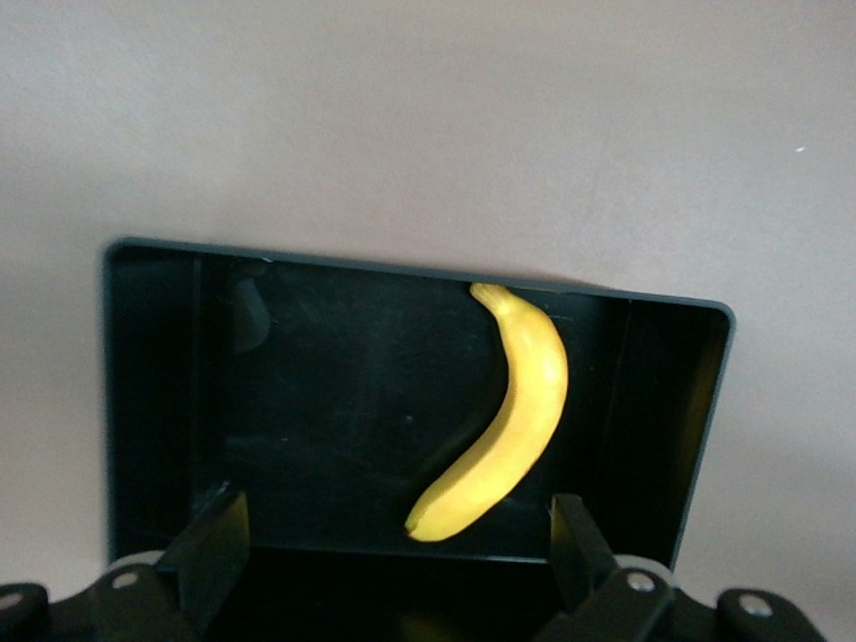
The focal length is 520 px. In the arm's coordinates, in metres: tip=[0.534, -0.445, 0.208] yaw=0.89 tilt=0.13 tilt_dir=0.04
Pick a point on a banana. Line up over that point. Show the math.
Banana: pixel (486, 474)
Spot straight below the gripper: (392, 362)
Offset right in the image ≈ 0.059 m
Offset up in the image ≈ -0.069 m
Image right, in the arm's axes = (cos(yaw), sin(yaw)) = (cos(0.89), sin(0.89)) = (0.629, 0.777)
Image up, in the arm's axes = (-sin(yaw), cos(yaw)) = (-0.777, 0.629)
Move = offset right × image right + offset up × image up = 0.059 × (0.629, 0.777) + (-0.069) × (-0.777, 0.629) = (0.091, 0.002) m
Goal = tip + move = (0.534, -0.445) + (0.091, 0.002) = (0.625, -0.443) m
Distance to move = √(0.091² + 0.002²) = 0.091 m
Lined up already (within 0.02 m)? 0.091 ≥ 0.02, so no
